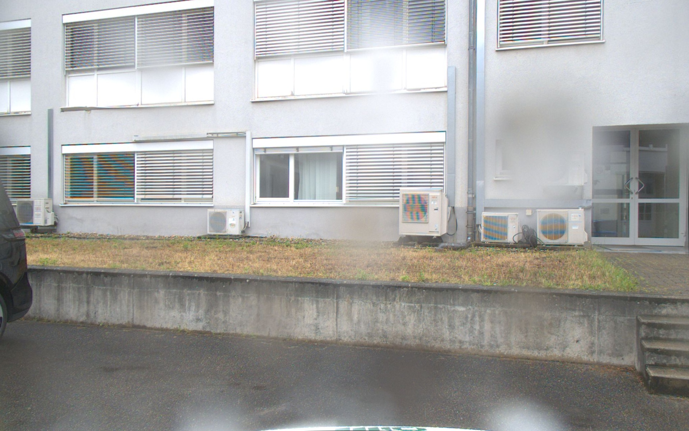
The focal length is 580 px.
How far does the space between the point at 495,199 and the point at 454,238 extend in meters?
1.08

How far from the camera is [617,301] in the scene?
559cm

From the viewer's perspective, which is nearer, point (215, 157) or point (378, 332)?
point (378, 332)

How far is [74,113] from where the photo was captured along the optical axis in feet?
46.8

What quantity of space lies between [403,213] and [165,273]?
5.35m

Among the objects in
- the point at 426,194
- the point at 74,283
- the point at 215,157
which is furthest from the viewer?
the point at 215,157

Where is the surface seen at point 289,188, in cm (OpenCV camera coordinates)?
(-157, -57, 1495)

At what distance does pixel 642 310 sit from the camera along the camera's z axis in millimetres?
5503

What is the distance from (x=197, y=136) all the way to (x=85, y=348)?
739cm

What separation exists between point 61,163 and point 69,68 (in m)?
2.28

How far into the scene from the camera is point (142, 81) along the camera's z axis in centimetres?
1385

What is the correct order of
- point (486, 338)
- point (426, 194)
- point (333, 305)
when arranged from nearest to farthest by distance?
point (486, 338) < point (333, 305) < point (426, 194)

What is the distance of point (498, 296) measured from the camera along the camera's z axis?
590 centimetres

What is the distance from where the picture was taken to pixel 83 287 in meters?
7.46

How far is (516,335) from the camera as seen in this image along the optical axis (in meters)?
5.83

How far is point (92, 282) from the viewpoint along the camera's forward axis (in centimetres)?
743

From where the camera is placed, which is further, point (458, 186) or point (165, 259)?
point (458, 186)

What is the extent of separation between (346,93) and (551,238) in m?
5.01

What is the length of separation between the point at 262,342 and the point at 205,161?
24.7 ft

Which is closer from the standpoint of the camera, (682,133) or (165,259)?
(165,259)

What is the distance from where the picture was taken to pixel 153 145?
13.5 metres

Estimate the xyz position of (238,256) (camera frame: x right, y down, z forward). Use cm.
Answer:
(-186, 70, 959)

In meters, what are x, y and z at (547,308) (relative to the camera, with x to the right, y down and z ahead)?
(1.96, 0.91, 5.75)
